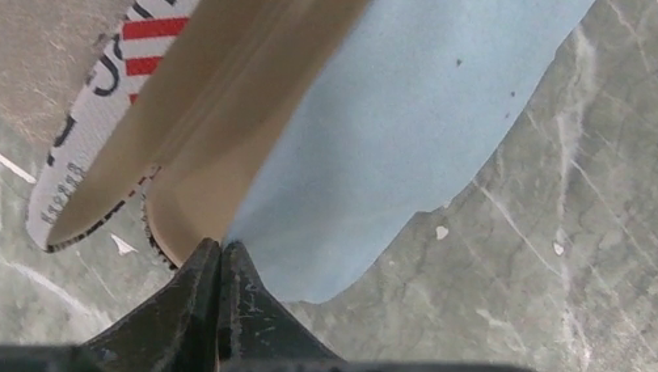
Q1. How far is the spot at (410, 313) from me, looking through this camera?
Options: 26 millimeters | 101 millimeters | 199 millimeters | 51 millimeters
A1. 199 millimeters

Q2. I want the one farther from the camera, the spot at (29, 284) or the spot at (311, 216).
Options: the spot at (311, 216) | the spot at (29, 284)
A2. the spot at (29, 284)

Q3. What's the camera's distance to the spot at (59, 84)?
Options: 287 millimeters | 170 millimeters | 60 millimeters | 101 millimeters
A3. 170 millimeters

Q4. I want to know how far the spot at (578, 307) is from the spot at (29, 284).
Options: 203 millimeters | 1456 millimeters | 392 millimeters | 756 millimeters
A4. 203 millimeters

